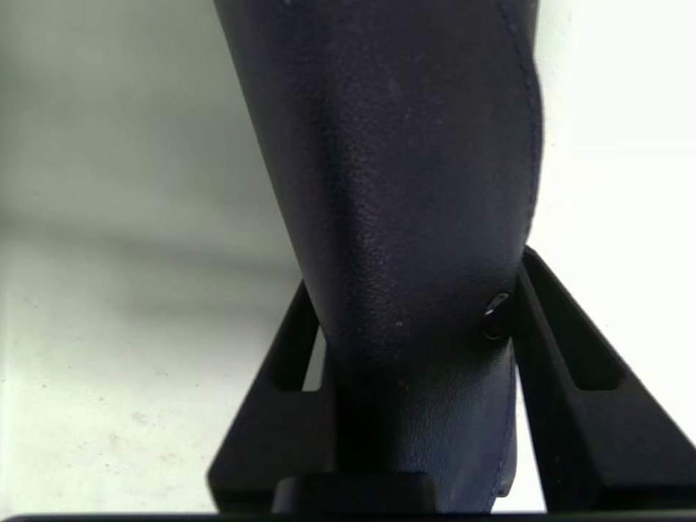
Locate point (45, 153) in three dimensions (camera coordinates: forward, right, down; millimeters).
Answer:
(104, -64, -23)

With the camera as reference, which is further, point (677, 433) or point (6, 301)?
point (6, 301)

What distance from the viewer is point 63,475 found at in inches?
5.25

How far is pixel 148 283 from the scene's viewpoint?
11.6 centimetres

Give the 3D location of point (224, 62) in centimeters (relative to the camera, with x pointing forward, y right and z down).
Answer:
(10.0, -2.6, -4.1)

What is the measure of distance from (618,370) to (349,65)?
7.6 centimetres

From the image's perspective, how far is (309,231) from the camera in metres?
0.082

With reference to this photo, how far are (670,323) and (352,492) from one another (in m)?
0.112

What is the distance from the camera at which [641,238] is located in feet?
0.384

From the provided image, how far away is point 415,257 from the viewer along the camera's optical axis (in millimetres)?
85

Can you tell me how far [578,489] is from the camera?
0.246ft

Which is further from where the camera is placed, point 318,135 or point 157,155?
point 157,155

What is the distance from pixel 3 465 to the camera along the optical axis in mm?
131

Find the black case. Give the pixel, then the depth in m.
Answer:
[415, 182], 0.079 m

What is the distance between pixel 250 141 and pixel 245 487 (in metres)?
0.069

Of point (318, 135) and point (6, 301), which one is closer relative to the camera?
point (318, 135)

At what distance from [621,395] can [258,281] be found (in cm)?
8.3

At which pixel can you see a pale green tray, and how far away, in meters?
(104, 327), 0.119 meters

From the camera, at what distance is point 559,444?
0.083 m
